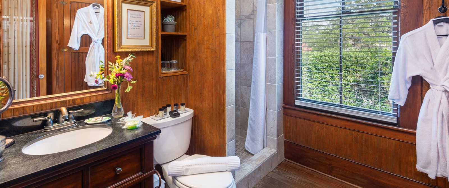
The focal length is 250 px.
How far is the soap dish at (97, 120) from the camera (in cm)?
160.6
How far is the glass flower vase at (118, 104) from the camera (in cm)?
171.1
